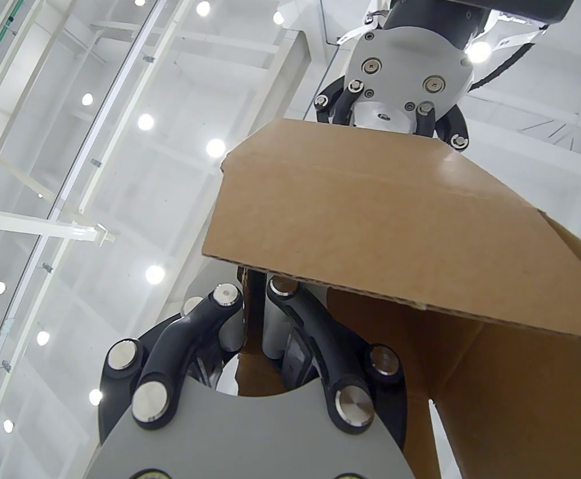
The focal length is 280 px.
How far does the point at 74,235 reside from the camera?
9.572 feet

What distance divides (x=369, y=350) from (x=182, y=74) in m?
4.64

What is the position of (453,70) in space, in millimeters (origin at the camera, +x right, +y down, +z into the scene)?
(94, -97, 150)

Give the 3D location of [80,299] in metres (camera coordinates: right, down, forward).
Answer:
(-3.033, 0.877, 3.718)

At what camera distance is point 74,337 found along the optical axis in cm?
370.3

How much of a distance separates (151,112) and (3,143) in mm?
2040

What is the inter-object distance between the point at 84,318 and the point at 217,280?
4.76m

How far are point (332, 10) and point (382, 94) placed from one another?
4238 millimetres

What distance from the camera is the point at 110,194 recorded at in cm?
372.2

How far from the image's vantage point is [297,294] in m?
0.09

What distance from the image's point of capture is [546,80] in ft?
8.69

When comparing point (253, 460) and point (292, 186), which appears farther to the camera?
point (292, 186)

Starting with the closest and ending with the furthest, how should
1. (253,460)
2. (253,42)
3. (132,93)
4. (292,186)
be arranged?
(253,460), (292,186), (132,93), (253,42)

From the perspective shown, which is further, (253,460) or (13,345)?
(13,345)

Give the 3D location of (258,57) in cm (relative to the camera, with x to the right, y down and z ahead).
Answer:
(-47.2, -256.1, 357.1)

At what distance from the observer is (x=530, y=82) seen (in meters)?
2.68

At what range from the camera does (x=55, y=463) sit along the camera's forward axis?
368.9 centimetres

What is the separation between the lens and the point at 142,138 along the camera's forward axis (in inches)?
144.98

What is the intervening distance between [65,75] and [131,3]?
1.46 metres

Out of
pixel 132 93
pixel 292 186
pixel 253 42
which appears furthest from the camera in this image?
pixel 253 42

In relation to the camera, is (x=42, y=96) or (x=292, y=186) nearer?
(x=292, y=186)

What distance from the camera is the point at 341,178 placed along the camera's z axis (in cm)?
7.7

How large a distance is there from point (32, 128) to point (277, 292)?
16.946ft
